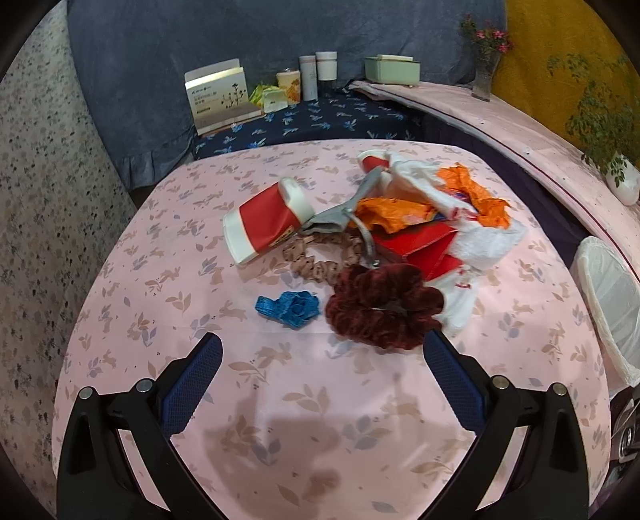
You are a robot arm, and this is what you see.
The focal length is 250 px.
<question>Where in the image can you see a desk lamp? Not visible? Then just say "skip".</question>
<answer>skip</answer>
<question>Locate a red-and-white paper cup and estimate the distance from the camera (m). Not visible? Then just say "skip".</question>
<answer>(268, 224), 0.222 m</answer>
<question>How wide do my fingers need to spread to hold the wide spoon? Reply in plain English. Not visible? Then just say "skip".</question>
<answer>skip</answer>
<question>Where in the image can you see the dark red velvet scrunchie? Not visible? Then just say "skip".</question>
<answer>(380, 308)</answer>
<question>What's the crumpled blue foil scrap's width? Reply in plain English. Not visible? Then just say "skip".</question>
<answer>The breadth of the crumpled blue foil scrap is about 0.029 m.</answer>
